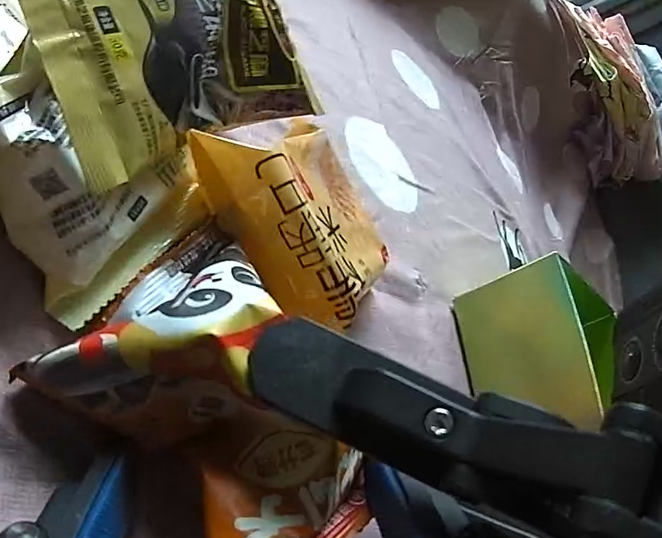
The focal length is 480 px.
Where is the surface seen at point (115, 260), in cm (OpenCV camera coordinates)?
(-5.8, -0.3, 12.0)

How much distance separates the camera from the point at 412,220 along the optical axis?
0.951 ft

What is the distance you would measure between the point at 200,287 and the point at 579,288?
0.287 meters

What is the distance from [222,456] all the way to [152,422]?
18 millimetres

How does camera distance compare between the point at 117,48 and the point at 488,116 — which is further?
the point at 488,116

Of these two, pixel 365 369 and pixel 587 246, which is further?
pixel 587 246

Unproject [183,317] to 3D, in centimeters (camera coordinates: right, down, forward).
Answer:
(-3.1, 1.0, 9.6)

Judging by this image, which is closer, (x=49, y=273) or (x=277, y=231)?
(x=49, y=273)

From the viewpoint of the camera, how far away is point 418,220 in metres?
0.297

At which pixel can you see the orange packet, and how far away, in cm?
(225, 436), 10.3 cm

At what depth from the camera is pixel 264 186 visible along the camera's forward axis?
0.141 meters

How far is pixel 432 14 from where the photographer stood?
52.8 cm

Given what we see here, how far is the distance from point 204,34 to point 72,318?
0.311 ft

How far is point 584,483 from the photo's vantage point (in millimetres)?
56

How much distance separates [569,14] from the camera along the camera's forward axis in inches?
24.86

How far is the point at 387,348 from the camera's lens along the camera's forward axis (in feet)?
0.707

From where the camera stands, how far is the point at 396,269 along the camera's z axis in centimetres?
25.0

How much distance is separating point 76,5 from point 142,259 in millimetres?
76
